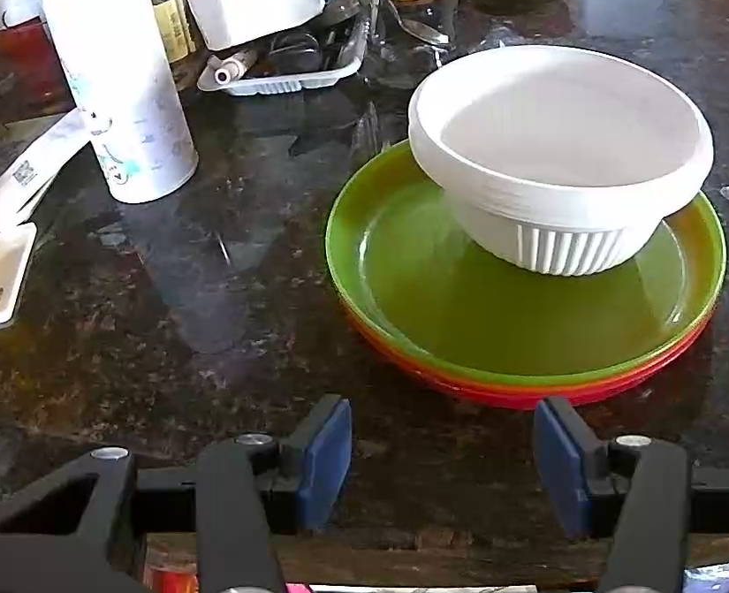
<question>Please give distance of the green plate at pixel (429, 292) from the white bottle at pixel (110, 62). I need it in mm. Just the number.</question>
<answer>226</answer>
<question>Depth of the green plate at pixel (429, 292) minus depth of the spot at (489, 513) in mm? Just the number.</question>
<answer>65</answer>
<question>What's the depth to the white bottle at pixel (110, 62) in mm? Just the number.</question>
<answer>345</answer>
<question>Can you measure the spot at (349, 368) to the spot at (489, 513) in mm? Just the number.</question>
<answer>93</answer>
